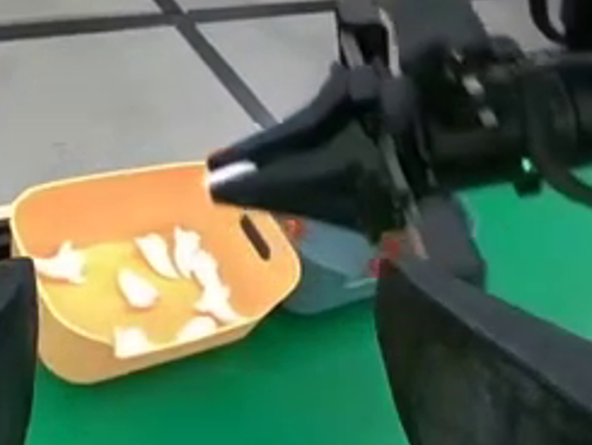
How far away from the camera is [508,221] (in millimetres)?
681

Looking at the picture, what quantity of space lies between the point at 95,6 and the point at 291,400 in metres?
1.810

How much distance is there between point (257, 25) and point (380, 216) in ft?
6.600

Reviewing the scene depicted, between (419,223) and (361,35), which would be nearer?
(419,223)

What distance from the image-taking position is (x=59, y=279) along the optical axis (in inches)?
17.48

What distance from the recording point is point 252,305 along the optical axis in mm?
461

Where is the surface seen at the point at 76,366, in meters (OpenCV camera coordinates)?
(-0.113, 0.074, 0.397)

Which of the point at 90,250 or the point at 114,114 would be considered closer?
the point at 90,250

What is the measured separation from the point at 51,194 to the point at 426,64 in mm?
210

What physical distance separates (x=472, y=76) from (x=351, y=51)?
0.097 m

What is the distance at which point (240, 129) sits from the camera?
75.66 inches

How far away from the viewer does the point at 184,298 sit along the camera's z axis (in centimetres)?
47.2

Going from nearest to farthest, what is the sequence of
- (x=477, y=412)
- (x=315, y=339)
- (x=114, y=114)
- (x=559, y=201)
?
(x=477, y=412)
(x=315, y=339)
(x=559, y=201)
(x=114, y=114)

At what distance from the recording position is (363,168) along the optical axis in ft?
1.184

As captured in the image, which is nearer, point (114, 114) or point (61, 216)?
point (61, 216)

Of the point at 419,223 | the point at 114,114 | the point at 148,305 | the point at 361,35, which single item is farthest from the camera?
the point at 114,114

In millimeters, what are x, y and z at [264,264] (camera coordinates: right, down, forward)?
(-20, 25, 474)

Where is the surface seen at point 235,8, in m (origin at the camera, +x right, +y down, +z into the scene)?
(-0.181, -0.638, 2.313)

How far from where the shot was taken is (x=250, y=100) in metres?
2.018

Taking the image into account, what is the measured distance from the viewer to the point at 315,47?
2324 mm

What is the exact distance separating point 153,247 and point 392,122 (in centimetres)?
18.8

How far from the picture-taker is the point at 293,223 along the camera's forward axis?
561 millimetres

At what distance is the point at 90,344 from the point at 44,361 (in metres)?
0.039
